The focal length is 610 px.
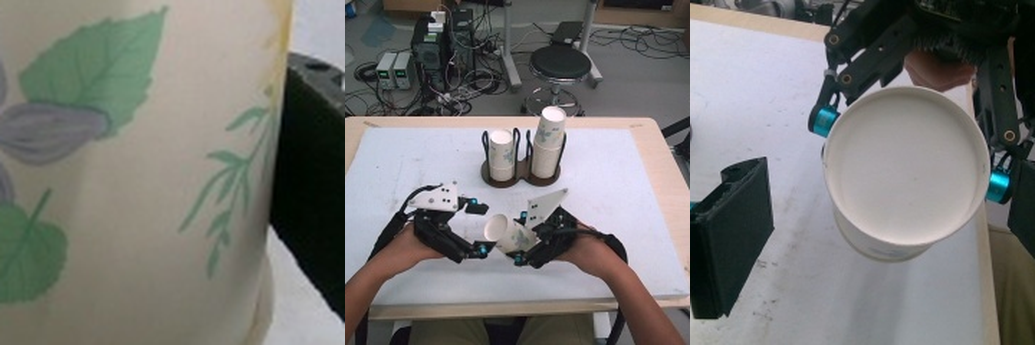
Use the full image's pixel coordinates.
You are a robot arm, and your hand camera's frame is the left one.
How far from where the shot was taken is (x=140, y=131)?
0.076 meters

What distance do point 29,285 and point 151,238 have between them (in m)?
0.018

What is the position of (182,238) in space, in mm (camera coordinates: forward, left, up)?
(85, -1, -9)

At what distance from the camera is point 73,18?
2.67 inches

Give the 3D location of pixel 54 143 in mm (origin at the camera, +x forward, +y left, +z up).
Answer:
(74, 15, 4)

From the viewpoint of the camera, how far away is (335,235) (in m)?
0.094

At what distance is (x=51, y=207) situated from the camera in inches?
3.04

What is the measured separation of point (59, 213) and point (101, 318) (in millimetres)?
17

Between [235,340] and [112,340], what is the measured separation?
0.92 inches

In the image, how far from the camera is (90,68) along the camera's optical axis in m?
0.071

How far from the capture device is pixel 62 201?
0.077m

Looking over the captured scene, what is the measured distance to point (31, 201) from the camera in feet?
0.251

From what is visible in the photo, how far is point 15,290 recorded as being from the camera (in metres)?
0.082

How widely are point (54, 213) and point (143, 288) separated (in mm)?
17
